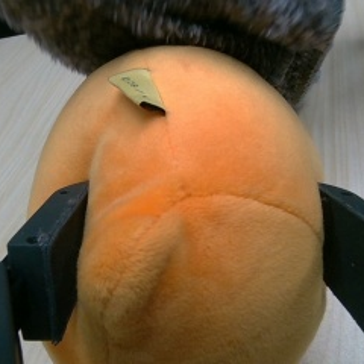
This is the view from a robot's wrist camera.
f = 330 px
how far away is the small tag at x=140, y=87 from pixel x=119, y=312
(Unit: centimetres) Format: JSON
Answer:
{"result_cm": 5}
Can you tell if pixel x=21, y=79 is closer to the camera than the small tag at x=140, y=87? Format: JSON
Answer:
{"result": false}
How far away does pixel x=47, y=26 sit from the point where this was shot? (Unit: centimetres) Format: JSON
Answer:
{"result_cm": 10}
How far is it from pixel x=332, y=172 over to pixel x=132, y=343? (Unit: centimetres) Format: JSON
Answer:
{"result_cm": 16}
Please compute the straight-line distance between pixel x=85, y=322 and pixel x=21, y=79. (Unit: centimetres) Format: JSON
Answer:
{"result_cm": 39}
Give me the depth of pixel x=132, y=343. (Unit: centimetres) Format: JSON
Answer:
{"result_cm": 7}
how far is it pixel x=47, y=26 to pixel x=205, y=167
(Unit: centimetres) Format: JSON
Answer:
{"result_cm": 7}
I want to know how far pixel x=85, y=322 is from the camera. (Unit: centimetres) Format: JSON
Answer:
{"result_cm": 7}
